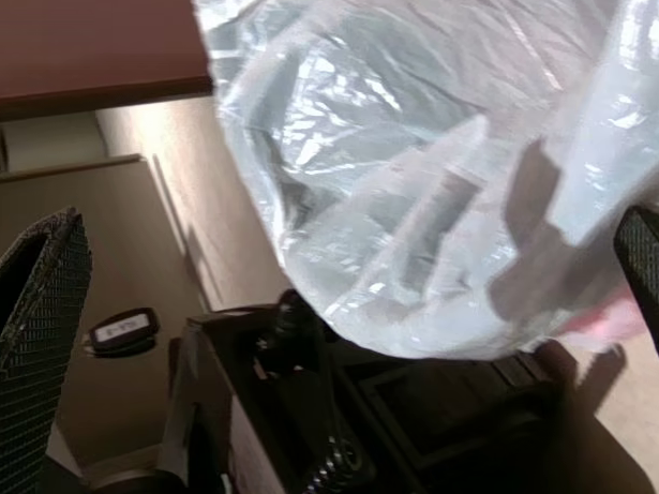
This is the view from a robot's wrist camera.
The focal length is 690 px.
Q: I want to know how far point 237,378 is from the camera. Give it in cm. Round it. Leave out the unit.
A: 47
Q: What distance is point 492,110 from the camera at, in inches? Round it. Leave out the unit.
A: 9
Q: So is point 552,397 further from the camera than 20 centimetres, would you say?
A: Yes
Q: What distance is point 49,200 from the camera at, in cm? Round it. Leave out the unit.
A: 131
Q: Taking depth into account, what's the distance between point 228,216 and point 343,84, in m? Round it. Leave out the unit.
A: 0.93
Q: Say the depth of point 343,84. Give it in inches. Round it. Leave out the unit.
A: 10
